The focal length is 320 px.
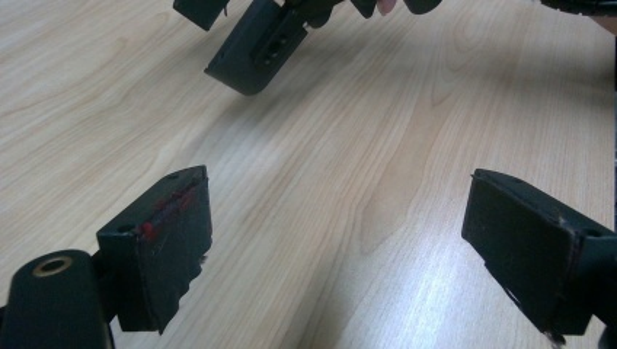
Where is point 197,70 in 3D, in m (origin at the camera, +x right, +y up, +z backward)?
(-0.080, 0.075, -0.225)

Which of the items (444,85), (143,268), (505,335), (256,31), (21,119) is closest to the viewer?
(143,268)

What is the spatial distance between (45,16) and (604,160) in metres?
0.42

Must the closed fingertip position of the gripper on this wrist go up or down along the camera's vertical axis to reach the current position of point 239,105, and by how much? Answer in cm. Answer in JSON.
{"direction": "up", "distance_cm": 5.4}

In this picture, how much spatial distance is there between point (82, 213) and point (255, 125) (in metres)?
0.11

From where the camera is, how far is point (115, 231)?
0.199 feet

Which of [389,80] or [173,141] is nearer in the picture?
[173,141]

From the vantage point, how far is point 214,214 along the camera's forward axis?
0.17 m

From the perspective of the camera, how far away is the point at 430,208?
0.18 m

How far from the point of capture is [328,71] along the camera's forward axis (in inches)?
9.37

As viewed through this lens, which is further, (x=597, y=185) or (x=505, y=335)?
(x=597, y=185)

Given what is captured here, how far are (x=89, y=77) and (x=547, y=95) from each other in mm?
339

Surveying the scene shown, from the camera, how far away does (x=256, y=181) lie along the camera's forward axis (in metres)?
0.18

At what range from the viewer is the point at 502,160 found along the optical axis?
0.679ft

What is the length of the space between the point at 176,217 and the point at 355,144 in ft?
0.48

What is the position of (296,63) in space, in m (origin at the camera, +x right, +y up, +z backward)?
(-0.010, 0.085, -0.239)

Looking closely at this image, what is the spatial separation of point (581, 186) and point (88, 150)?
305 millimetres

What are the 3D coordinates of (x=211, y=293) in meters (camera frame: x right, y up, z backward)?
(-0.046, -0.056, -0.148)

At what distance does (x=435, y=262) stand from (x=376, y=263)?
0.03 meters

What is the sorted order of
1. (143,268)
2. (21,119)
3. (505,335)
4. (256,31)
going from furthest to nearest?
1. (21,119)
2. (505,335)
3. (256,31)
4. (143,268)

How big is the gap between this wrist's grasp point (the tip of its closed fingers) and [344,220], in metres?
0.06

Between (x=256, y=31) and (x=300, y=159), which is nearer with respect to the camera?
(x=256, y=31)

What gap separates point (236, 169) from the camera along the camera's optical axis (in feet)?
0.61

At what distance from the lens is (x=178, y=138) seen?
0.19m

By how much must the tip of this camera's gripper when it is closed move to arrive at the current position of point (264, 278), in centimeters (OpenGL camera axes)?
(-3.1, -4.3, -4.1)

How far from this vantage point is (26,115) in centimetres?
19.2

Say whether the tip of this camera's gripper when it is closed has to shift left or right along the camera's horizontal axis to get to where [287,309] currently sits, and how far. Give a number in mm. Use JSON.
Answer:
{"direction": "left", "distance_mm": 20}
